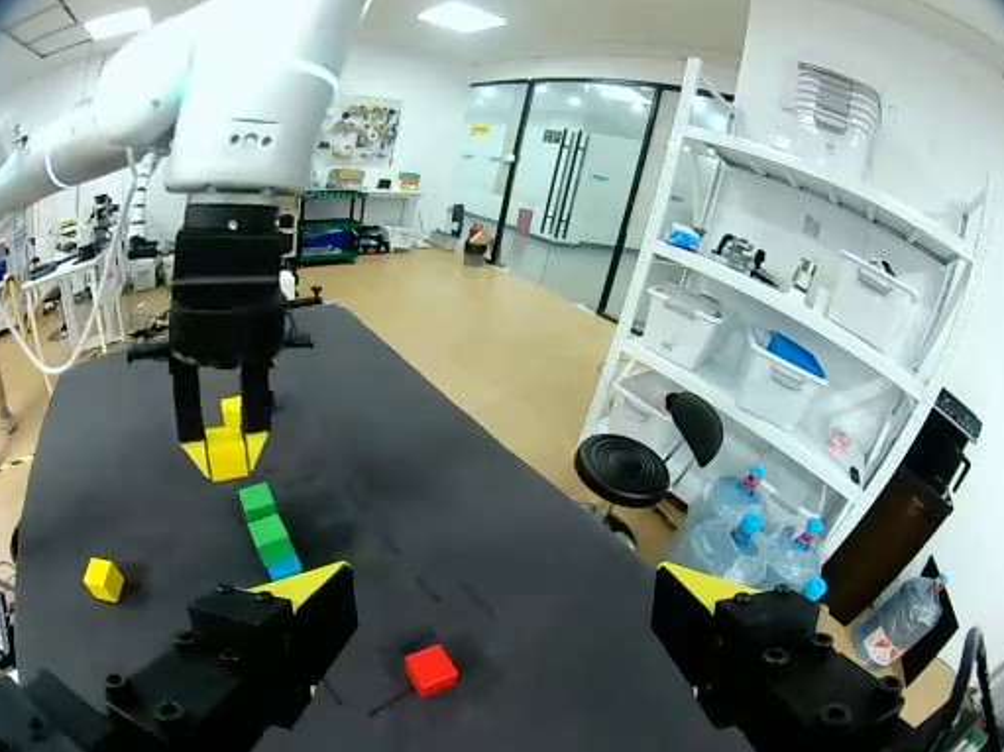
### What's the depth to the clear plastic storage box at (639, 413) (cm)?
158.2 centimeters

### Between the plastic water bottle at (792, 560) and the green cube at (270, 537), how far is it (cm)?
122.9 centimeters

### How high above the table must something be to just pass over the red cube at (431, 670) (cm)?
3.1 centimeters

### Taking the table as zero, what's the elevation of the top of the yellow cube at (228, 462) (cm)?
14.7 centimeters

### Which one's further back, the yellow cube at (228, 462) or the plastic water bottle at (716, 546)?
The plastic water bottle

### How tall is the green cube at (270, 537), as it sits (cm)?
5.9 centimeters

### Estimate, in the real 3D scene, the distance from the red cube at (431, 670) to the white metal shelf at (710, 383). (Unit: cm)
134.2 centimeters

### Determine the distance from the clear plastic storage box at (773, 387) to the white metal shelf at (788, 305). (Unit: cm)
27.2 centimeters

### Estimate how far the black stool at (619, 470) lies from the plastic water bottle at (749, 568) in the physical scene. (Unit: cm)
48.5 centimeters

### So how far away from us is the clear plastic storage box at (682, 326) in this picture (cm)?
136.2 centimeters

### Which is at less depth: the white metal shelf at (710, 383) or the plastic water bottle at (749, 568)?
The plastic water bottle

